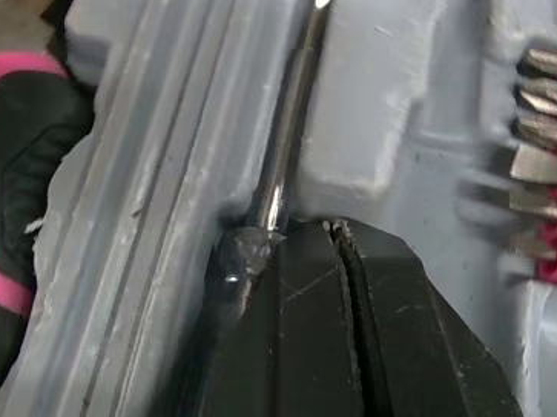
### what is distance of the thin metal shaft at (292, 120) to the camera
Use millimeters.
Estimated at 108 mm.

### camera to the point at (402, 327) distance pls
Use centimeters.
Roughly 6.8 cm from the viewpoint.

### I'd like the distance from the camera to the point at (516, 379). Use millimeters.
Depth: 96 mm.

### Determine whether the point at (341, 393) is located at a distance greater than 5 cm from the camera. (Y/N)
Y

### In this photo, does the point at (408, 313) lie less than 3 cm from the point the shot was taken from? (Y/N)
N

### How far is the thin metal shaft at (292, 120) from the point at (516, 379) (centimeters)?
Roughly 5.7 cm in a straight line.

